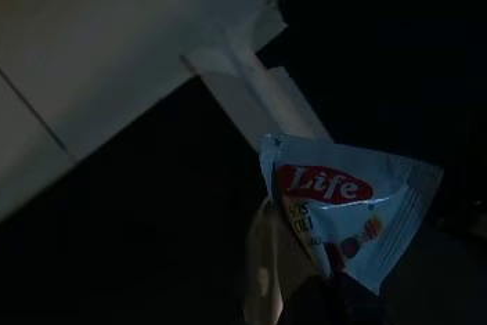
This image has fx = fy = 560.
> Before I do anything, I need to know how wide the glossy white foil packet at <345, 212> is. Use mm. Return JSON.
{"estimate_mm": 36}
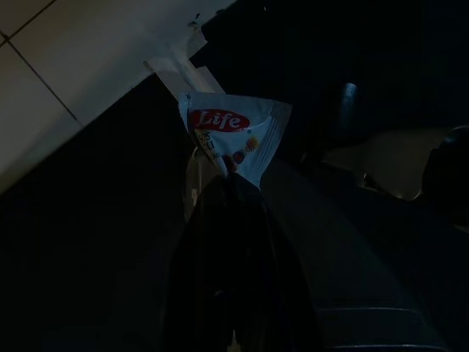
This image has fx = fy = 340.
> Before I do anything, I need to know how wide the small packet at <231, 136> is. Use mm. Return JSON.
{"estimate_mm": 39}
